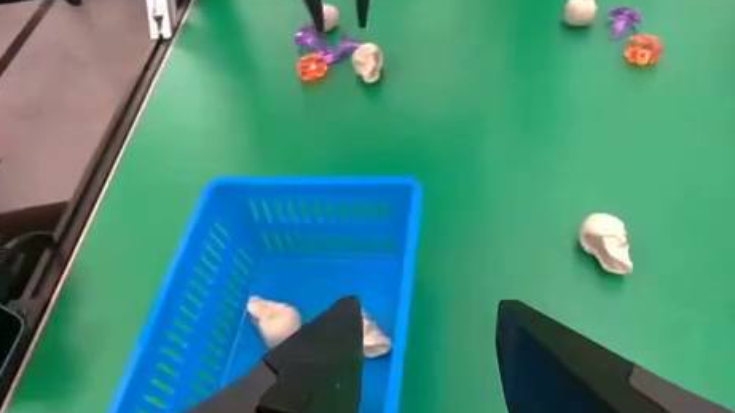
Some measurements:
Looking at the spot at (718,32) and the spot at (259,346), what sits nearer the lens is the spot at (259,346).
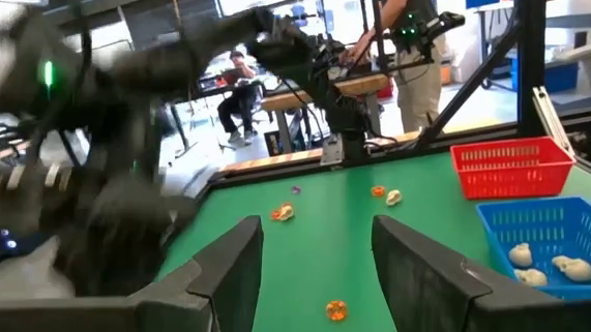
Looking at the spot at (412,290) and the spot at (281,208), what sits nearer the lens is the spot at (412,290).
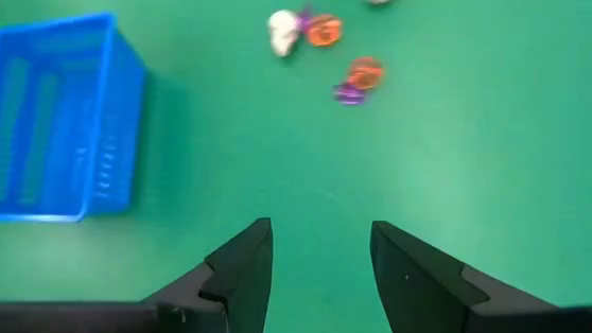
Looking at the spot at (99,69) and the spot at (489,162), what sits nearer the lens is the spot at (489,162).
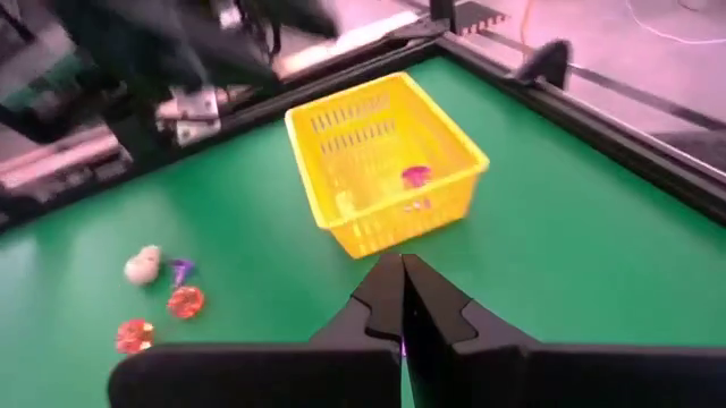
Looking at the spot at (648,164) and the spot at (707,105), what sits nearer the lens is the spot at (648,164).
